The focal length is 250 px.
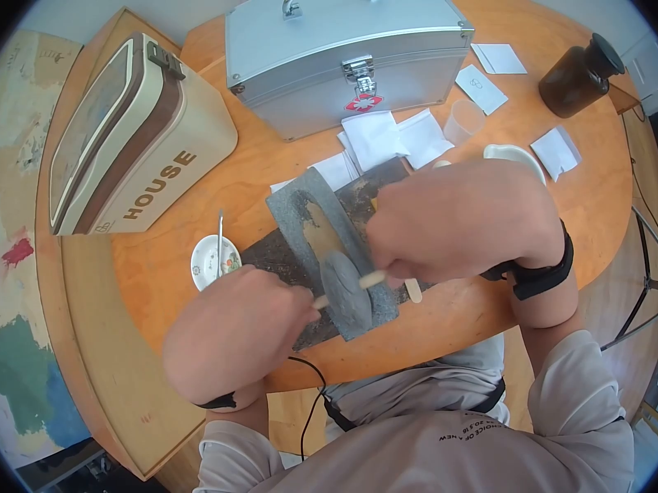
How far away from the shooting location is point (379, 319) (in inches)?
9.07

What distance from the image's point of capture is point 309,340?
0.298 m

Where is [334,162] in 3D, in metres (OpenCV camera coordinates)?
(0.007, -0.109, 0.315)

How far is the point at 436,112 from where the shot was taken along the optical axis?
0.292 metres

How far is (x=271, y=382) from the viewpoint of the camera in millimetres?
349

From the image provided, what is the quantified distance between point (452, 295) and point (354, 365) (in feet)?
0.540

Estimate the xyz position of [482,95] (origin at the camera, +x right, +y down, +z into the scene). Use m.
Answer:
(0.221, -0.221, 0.269)

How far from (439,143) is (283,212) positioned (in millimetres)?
211

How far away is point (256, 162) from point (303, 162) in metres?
0.072

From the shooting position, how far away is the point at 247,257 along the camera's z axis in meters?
0.313

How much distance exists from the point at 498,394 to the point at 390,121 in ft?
1.639

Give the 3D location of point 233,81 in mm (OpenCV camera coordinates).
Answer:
(-86, -148, 179)

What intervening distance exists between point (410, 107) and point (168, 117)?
0.980ft

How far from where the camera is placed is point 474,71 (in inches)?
10.60

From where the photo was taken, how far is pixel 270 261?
0.303 m

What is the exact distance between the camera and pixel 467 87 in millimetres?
274

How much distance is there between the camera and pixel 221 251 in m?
0.345
